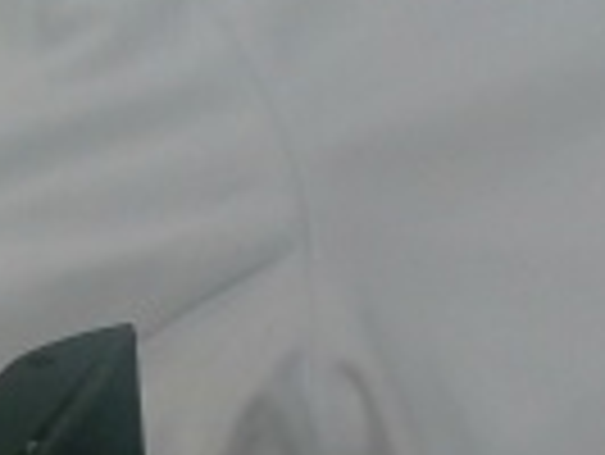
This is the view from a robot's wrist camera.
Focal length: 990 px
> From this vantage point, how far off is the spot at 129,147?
~167 millimeters
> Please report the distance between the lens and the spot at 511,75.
~168 millimeters
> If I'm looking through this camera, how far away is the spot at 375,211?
~154 millimeters
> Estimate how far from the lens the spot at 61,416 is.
~79 millimeters
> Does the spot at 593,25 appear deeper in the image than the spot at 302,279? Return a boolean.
true
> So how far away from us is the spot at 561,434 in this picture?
~128 millimeters
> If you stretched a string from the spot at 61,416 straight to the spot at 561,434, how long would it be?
~74 millimeters
